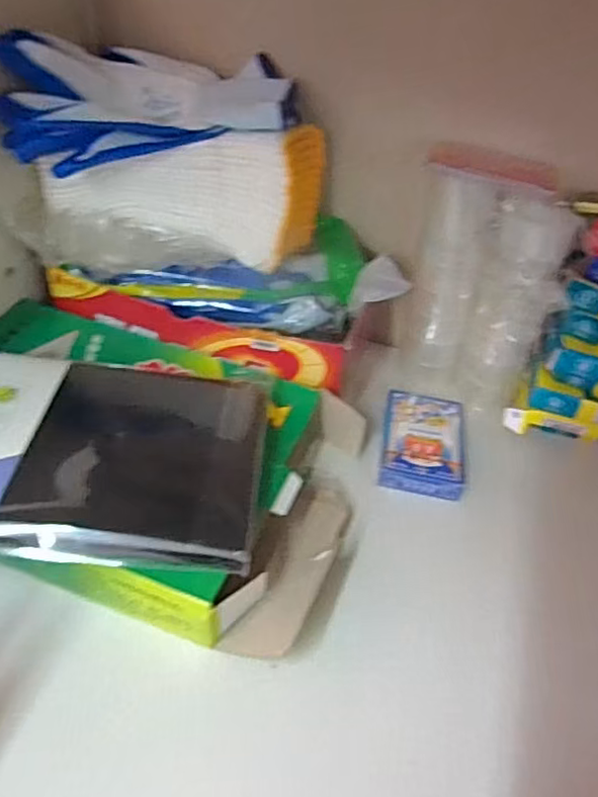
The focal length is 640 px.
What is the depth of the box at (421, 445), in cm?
49.3
